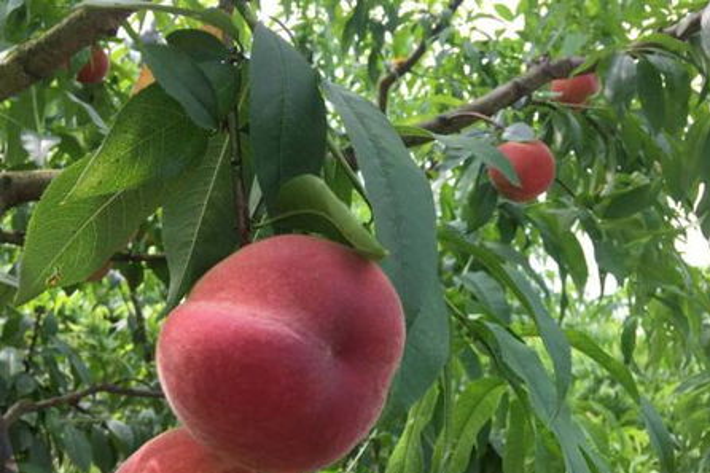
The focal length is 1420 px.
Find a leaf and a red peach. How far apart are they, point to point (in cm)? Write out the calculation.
Leaf: at (394, 201), depth: about 46.8 cm
Red peach: at (282, 352), depth: about 43.7 cm
Difference across the image: about 6.0 cm
Depth difference = 46.8 - 43.7 = 3.1 cm
Straight-line distance = sqrt(difference across the image^2 + depth difference^2) = sqrt(6.0^2 + 3.1^2) = 6.8 cm
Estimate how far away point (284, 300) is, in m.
0.447
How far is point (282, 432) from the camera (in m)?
0.441
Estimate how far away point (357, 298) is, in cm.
45.2
